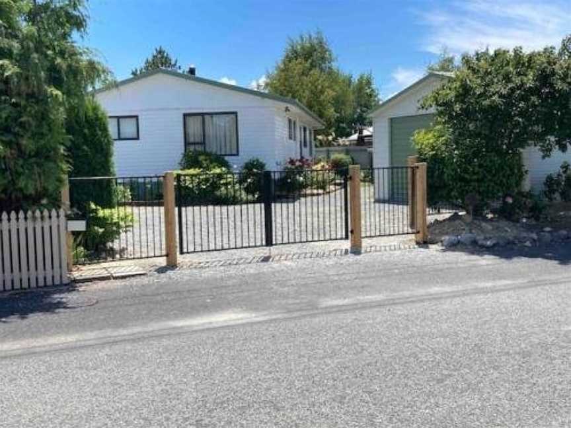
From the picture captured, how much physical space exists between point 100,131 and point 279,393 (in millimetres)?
7738

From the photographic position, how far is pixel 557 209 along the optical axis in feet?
50.3

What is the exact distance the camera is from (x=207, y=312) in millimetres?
6938

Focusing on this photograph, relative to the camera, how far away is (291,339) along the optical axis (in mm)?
5750

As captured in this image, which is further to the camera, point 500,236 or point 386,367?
point 500,236

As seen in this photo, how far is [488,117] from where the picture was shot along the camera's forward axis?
12109mm

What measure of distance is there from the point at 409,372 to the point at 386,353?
1.63 feet

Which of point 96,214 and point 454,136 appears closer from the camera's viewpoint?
point 96,214

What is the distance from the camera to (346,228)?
37.6 feet

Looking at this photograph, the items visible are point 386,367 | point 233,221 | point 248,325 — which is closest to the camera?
point 386,367

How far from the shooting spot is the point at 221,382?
4.66 metres

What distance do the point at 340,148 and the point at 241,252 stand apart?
3068 centimetres

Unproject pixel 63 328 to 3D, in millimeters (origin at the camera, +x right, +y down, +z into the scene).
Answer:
(-2262, 1166, 6363)

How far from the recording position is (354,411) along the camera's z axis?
13.3ft

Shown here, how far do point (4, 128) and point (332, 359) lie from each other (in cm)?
542

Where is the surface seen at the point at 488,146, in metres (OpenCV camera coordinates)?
(4.06, -1.34, 12.52)

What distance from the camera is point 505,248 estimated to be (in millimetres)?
10852

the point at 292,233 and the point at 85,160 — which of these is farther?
the point at 292,233

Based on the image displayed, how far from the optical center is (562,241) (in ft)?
37.7

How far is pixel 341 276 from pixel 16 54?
5155mm

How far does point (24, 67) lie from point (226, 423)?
5.81 metres

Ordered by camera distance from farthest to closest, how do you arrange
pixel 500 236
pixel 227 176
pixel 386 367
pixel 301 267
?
1. pixel 227 176
2. pixel 500 236
3. pixel 301 267
4. pixel 386 367

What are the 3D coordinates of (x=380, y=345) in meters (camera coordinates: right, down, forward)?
(0.83, 1.15, 5.46)
